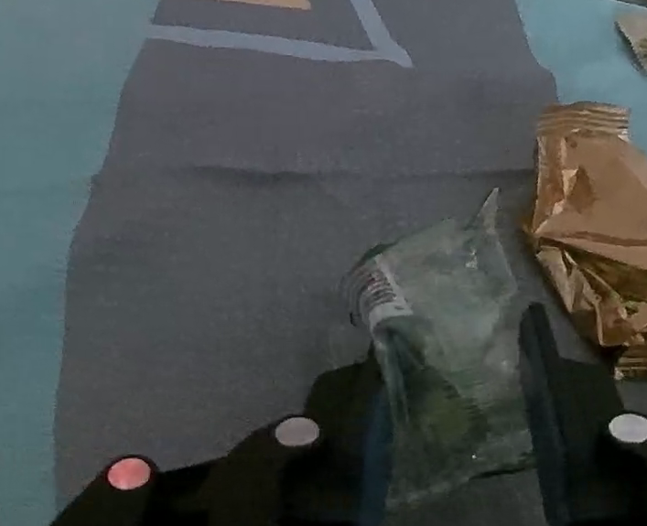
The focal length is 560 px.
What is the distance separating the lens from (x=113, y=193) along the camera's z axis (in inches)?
6.26

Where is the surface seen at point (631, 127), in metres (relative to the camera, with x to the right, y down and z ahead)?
(0.119, -0.052, 0.191)

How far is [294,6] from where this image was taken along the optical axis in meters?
0.22

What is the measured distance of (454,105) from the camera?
0.617ft

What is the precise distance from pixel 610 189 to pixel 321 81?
0.10 m

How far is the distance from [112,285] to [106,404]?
3.2 cm

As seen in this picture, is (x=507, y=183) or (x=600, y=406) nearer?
(x=600, y=406)

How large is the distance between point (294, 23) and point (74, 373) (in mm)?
154

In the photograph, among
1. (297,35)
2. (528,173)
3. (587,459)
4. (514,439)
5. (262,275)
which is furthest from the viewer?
(297,35)

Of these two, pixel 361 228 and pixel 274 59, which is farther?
pixel 274 59

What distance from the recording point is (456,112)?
18.6 centimetres

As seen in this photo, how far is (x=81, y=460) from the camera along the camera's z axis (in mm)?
117

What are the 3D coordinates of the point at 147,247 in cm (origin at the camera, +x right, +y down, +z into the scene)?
(-4.9, -0.3, 15.0)

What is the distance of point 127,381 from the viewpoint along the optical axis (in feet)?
0.42

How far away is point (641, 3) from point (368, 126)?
1.01 m

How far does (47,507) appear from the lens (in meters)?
0.11

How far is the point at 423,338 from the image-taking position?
10.2 centimetres

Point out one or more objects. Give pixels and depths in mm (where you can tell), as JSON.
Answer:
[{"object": "crumpled gold foil bag", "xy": [626, 265], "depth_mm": 133}, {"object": "clear plastic bag", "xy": [438, 320]}]
